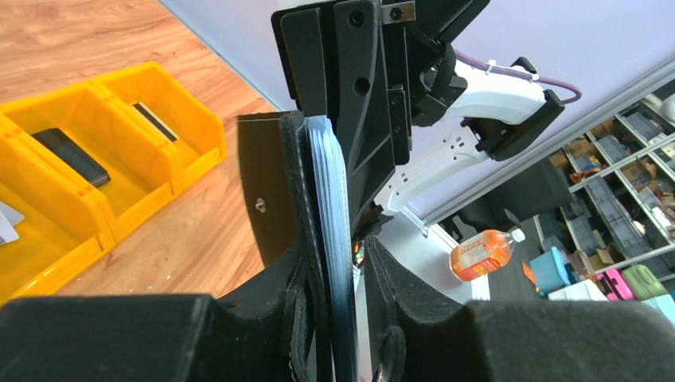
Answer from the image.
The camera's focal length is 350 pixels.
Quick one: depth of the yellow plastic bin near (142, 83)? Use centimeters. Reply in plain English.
Seen from the camera, the yellow plastic bin near (142, 83) lies at a depth of 53cm.

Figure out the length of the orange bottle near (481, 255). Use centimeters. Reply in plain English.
The actual length of the orange bottle near (481, 255) is close to 21cm.

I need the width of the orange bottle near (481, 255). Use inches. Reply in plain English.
The estimated width of the orange bottle near (481, 255) is 4in.

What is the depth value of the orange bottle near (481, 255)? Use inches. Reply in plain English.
The camera sees the orange bottle near (481, 255) at a depth of 35in.

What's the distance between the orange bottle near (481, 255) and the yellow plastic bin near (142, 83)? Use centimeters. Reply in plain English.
The real-world distance between the orange bottle near (481, 255) and the yellow plastic bin near (142, 83) is approximately 83cm.

